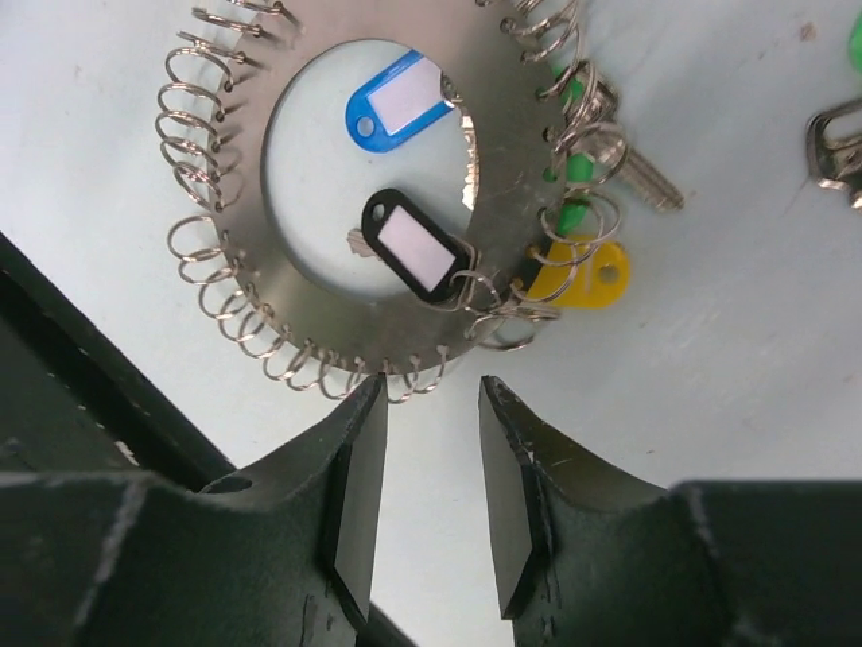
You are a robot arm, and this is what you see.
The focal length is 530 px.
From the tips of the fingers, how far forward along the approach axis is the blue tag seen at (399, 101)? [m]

0.088 m.

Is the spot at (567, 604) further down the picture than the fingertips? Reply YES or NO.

YES.

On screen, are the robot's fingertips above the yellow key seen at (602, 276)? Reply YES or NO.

NO.

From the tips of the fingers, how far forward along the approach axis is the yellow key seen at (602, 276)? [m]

0.035 m.

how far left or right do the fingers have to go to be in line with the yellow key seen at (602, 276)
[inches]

Right: 2.1 in.

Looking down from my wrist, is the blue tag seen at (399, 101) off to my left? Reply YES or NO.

YES.

